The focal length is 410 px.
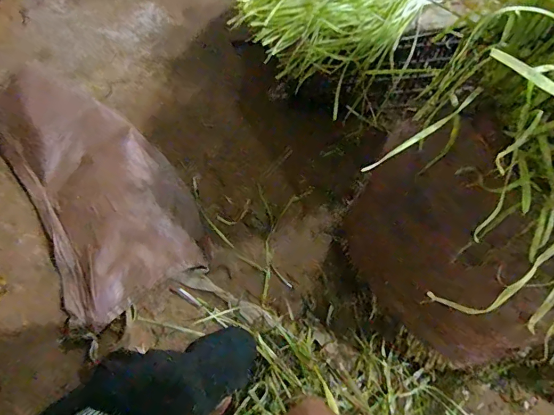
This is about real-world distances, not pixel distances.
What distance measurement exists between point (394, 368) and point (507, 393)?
221 millimetres

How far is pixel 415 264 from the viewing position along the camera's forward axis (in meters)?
0.825

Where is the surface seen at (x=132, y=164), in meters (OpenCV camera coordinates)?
(-0.358, -0.108, 1.000)

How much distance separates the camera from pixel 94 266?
843mm

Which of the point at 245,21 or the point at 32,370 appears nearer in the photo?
the point at 32,370

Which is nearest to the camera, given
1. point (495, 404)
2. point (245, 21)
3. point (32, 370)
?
point (32, 370)

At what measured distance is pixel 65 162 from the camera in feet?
3.222

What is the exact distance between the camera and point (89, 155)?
1.001 m

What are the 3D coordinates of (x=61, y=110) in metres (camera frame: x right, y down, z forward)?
(-0.538, -0.241, 0.992)

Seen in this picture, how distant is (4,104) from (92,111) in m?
0.227

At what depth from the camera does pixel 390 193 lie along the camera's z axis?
2.897 feet

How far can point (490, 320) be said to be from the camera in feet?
2.516

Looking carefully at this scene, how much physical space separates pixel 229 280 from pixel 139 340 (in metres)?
0.221

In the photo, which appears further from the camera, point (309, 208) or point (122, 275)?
point (309, 208)

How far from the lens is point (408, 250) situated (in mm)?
843

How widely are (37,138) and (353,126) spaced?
30.89 inches

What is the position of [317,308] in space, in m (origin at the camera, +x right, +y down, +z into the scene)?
(0.085, 0.214, 0.881)

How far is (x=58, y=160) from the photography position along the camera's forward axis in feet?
3.209

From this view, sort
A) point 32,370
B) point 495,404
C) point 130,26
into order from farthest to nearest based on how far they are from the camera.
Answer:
point 130,26, point 495,404, point 32,370

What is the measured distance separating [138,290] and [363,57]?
71.8 centimetres

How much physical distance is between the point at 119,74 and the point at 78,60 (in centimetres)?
17.1

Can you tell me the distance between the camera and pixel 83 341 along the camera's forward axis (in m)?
0.783

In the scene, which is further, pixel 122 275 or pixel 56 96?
pixel 56 96
